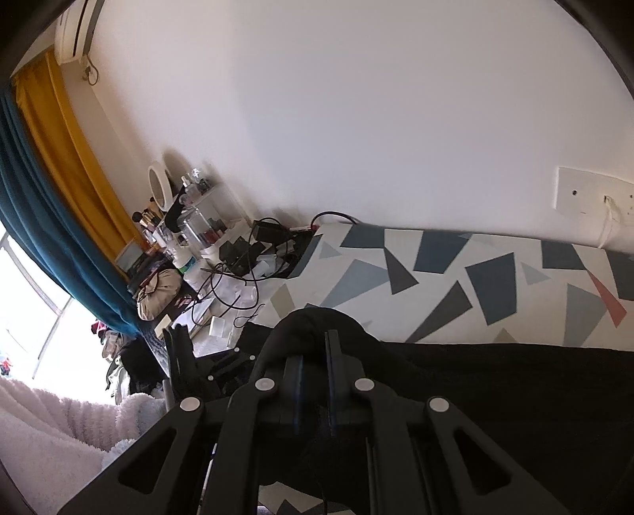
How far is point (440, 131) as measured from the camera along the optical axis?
0.326m

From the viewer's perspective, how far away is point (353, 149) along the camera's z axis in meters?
0.449

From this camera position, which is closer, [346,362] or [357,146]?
[346,362]

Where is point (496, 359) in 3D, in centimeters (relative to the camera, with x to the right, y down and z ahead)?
(24.3, 11.9, 23.7)

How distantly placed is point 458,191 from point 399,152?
0.136 metres

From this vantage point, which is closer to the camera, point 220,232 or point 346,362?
point 346,362

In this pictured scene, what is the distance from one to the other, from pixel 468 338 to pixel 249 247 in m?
0.600

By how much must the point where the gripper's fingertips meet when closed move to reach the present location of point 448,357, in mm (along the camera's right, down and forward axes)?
(184, 83, 150)

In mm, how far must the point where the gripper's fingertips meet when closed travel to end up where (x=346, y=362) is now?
39

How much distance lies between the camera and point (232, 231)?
2.655 ft

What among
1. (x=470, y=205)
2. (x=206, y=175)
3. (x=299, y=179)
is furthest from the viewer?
(x=206, y=175)

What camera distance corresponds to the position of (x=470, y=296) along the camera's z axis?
1.078ft

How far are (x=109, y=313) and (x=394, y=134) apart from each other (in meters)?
1.487

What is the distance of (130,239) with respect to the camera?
103.1cm

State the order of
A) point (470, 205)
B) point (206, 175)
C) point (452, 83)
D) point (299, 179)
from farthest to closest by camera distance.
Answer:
point (206, 175), point (299, 179), point (470, 205), point (452, 83)

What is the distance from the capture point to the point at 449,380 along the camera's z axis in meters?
0.250

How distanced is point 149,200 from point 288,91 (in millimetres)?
866

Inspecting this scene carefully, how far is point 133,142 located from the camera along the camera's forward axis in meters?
0.812

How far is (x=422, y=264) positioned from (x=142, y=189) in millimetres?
1308

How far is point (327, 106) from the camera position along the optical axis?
1.299 feet

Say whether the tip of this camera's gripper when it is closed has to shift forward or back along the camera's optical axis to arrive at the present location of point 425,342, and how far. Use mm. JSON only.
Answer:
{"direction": "forward", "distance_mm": 192}

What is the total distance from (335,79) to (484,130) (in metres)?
0.277

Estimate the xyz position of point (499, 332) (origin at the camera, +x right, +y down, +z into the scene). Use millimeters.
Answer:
(267, 91, 264)

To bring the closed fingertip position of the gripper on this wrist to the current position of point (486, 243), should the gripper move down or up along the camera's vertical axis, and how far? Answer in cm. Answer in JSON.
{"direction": "up", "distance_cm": 8.5}

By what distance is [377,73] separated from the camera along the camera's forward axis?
301 mm

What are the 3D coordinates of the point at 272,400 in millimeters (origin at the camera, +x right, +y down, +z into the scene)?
(-14, 44, 73)
